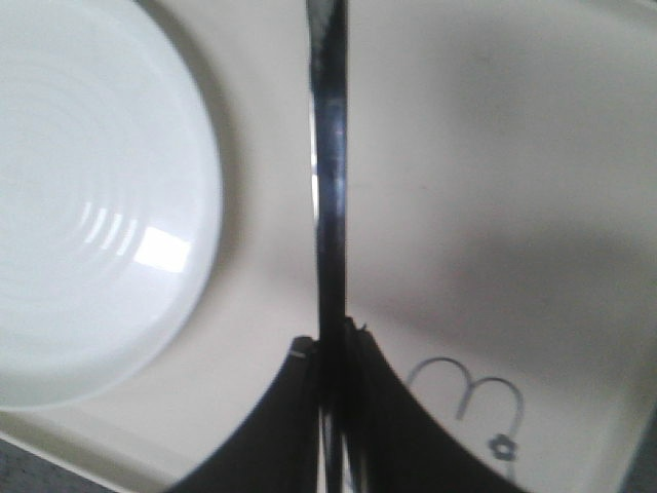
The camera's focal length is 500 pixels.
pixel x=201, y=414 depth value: 22 cm
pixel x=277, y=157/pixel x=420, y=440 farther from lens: Pixel x=277, y=157
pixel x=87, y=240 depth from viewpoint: 22 cm
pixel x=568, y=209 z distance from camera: 21 cm
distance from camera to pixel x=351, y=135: 21 cm
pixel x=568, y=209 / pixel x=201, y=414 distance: 18 cm
